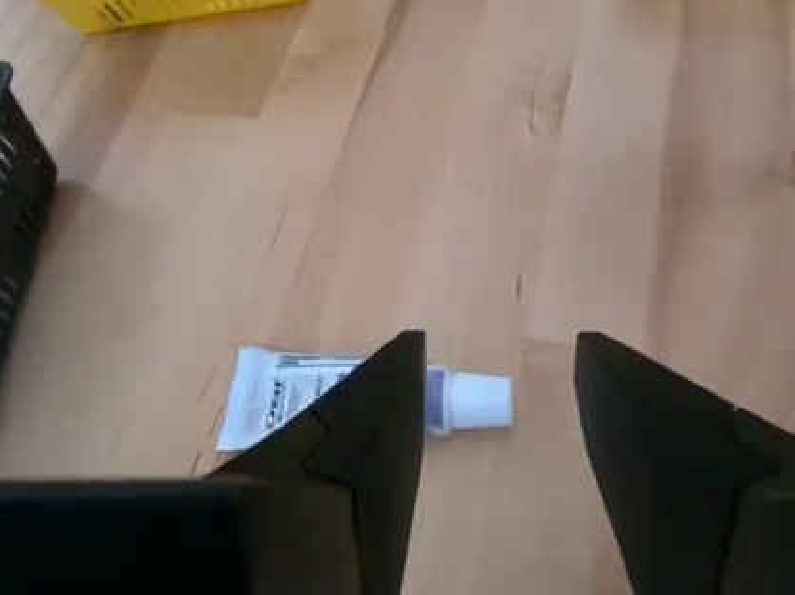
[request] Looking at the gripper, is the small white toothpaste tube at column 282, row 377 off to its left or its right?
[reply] left
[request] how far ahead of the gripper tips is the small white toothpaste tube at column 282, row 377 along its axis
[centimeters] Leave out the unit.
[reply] 8.7
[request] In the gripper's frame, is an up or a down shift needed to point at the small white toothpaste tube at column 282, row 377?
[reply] down
